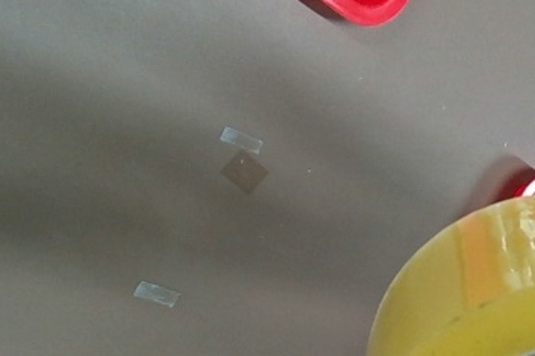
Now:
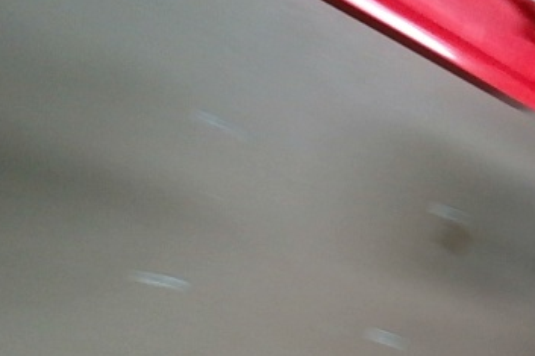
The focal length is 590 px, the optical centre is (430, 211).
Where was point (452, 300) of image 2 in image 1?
[246, 251]
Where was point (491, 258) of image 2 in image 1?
[297, 201]
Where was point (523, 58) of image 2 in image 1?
out of view
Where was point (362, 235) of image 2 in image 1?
[118, 158]
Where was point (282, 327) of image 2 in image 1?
out of view
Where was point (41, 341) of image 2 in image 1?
out of view
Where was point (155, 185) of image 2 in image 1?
out of view
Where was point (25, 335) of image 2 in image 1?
out of view
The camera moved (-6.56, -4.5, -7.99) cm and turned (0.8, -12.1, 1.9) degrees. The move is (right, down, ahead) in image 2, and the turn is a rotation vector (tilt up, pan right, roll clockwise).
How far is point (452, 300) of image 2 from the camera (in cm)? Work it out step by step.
Same point in image 1: (246, 251)
Lens distortion: small
Without the rotation = (246, 251) rotated by (-0.8, 12.1, -1.9) degrees = (377, 261)
Shift in x = 377 - 452 = -75 px
Pixels from centre = 377 - 430 = -53 px
Depth = (focal length × move right - pixels from centre × move ahead) / shift = (590 × (-6.56) - (-53) × (-7.99)) / (-75) = (-3870.4 - 423.47) / (-75) = -4293.87 / (-75) = 57.3 cm
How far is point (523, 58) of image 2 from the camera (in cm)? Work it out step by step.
Same point in image 1: out of view, so can't triangulate
Depth by eye ≈ 51.2 cm
